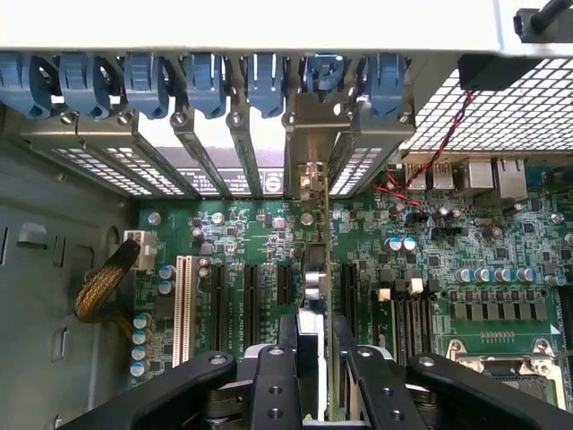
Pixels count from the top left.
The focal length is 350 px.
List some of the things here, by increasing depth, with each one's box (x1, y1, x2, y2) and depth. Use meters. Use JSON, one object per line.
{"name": "blue plastic latch", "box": [366, 54, 406, 117], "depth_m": 0.113}
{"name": "blue plastic latch", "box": [0, 52, 51, 119], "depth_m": 0.113}
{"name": "blue plastic latch", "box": [59, 53, 110, 119], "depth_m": 0.114}
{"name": "blue plastic latch", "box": [184, 54, 227, 119], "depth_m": 0.114}
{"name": "blue plastic latch", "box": [124, 54, 169, 119], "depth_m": 0.114}
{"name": "blue plastic latch", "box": [246, 54, 285, 118], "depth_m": 0.115}
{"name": "blue plastic latch", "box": [304, 54, 345, 101], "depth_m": 0.118}
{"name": "cylindrical capacitor", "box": [130, 359, 150, 378], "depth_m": 0.209}
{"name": "cylindrical capacitor", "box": [132, 343, 150, 361], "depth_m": 0.211}
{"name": "cylindrical capacitor", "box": [133, 313, 151, 329], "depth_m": 0.216}
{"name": "cylindrical capacitor", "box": [158, 280, 175, 296], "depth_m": 0.220}
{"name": "black expansion slot", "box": [210, 263, 229, 352], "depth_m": 0.221}
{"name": "cylindrical capacitor", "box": [158, 265, 176, 280], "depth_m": 0.222}
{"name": "black expansion slot", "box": [244, 264, 260, 349], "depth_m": 0.223}
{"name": "black expansion slot", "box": [340, 263, 359, 337], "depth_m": 0.223}
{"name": "cylindrical capacitor", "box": [474, 268, 491, 282], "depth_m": 0.224}
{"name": "cylindrical capacitor", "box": [517, 268, 535, 282], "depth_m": 0.224}
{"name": "cylindrical capacitor", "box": [455, 269, 471, 283], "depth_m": 0.225}
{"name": "cylindrical capacitor", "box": [494, 269, 511, 282], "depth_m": 0.226}
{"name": "cylindrical capacitor", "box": [385, 237, 402, 252], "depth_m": 0.227}

